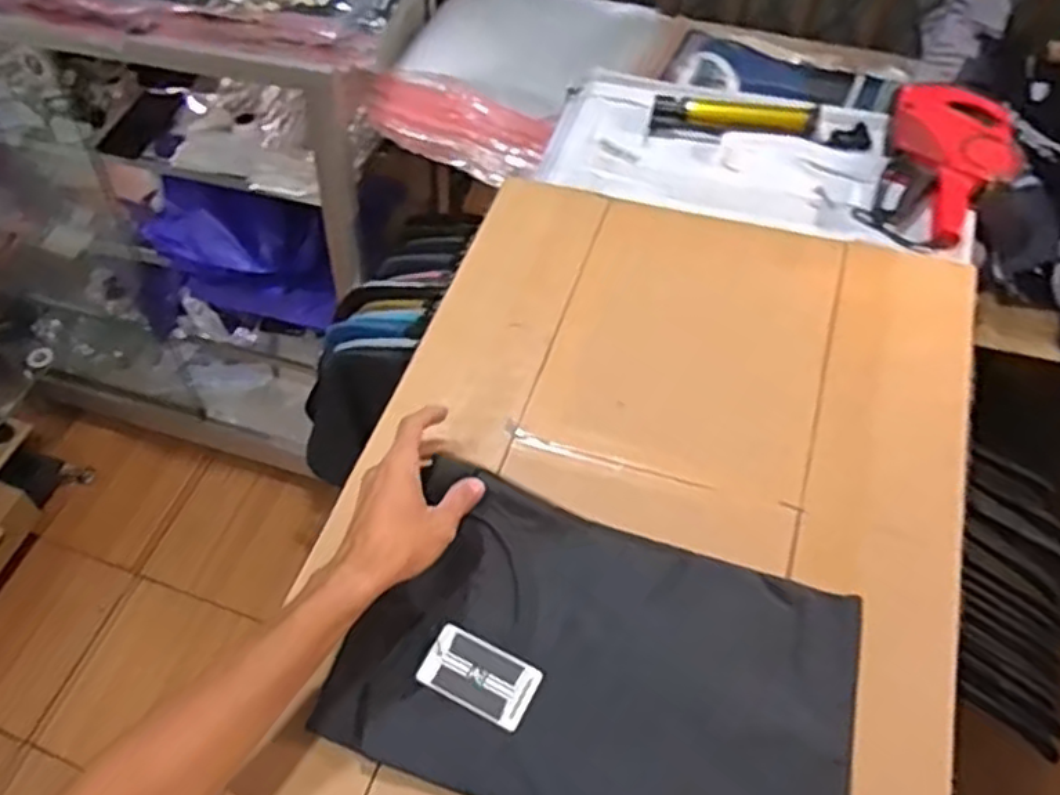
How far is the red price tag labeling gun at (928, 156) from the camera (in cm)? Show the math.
Endpoints: (966, 87), (910, 249)
Physical size ≈ 18.8 cm
Apparent size = √((966 − 910)² + (249 − 87)²) = 171 px
Focal length ≈ 830 px
Distance from the camera = focal length × physical size ÷ apparent size = 830 × 18.8 ÷ 171 = 91.3 cm
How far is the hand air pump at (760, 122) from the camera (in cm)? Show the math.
Endpoints: (650, 112), (869, 130)
Physical size ≈ 26.3 cm
Apparent size = √((869 − 650)² + (130 − 112)²) = 220 px
Distance from the camera = focal length × physical size ÷ apparent size = 830 × 26.3 ÷ 220 = 99.2 cm
